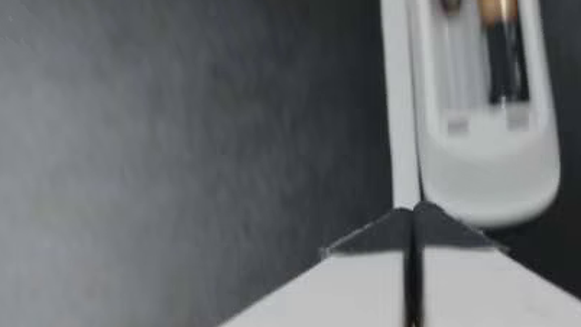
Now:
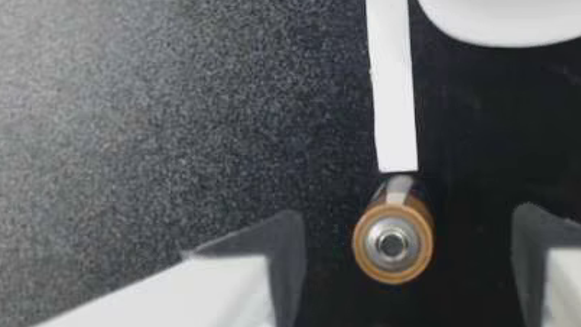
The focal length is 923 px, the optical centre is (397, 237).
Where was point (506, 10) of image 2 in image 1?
[480, 202]
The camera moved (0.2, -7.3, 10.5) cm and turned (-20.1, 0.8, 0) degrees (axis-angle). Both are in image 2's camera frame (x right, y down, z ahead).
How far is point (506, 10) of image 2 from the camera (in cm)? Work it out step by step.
Same point in image 1: (480, 202)
Lens distortion: small
Corrected for the turn = (480, 202) rotated by (20.1, -0.8, 0) degrees = (473, -141)
Parallax in y = -141 − 10 = -151 px
Pixels from centre = -141 − 237 = -378 px
Depth = (focal length × move down − pixels from centre × move ahead) / parallax = (923 × (-7.3) − (-378) × 10.5) / (-151) = (-6737.9 − (-3969)) / (-151) = -2768.9 / (-151) = 18.3 cm
